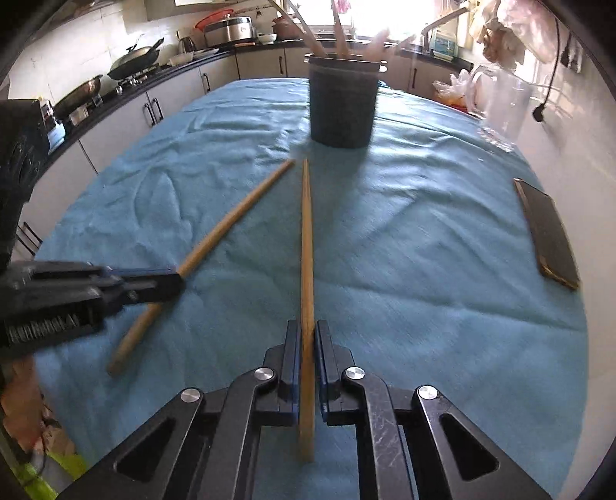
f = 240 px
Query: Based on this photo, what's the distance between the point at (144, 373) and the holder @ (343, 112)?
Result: I get 0.27 metres.
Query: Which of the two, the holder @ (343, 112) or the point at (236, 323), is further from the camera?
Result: The holder @ (343, 112) is further away.
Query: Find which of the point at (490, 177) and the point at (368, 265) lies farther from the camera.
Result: I think the point at (490, 177).
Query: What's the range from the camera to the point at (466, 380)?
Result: Around 0.10 metres.
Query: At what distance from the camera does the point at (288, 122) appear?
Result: Approximately 0.28 metres.
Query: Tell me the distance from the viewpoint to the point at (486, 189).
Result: Roughly 0.20 metres from the viewpoint.
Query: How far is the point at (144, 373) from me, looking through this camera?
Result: Approximately 0.11 metres.
